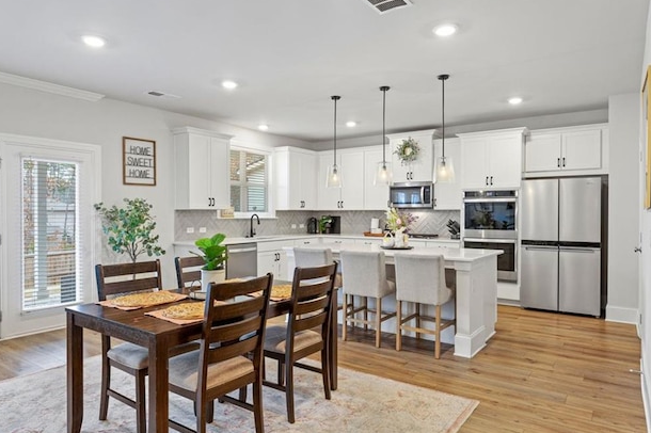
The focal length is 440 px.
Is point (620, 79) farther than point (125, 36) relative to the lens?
Yes

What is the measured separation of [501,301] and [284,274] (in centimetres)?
314

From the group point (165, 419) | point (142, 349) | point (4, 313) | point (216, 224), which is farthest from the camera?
point (216, 224)

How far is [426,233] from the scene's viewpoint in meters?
7.21

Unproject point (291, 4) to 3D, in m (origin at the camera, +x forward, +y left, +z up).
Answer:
(2.88, 0.22, 1.37)

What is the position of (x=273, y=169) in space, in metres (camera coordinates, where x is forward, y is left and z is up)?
(7.46, 0.87, 0.80)

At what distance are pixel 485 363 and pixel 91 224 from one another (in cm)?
431

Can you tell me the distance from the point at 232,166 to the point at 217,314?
16.2 feet

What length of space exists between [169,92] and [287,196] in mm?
2938

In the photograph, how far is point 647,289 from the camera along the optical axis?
9.52ft

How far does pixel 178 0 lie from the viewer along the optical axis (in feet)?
9.25

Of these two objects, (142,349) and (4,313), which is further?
(4,313)

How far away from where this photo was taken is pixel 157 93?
195 inches

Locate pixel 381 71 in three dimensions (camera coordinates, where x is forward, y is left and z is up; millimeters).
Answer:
(4257, -532, 1377)

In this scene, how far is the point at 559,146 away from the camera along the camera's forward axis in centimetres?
583

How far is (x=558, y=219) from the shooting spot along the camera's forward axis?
18.5ft

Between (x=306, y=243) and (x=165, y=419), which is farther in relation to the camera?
(x=306, y=243)

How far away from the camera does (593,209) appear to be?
5.43 meters

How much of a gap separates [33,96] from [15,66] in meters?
0.53

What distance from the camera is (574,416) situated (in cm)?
282

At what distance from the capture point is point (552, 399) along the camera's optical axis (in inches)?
121

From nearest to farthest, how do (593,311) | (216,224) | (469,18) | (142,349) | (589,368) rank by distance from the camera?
(142,349) < (469,18) < (589,368) < (593,311) < (216,224)

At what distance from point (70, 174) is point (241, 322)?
363 centimetres
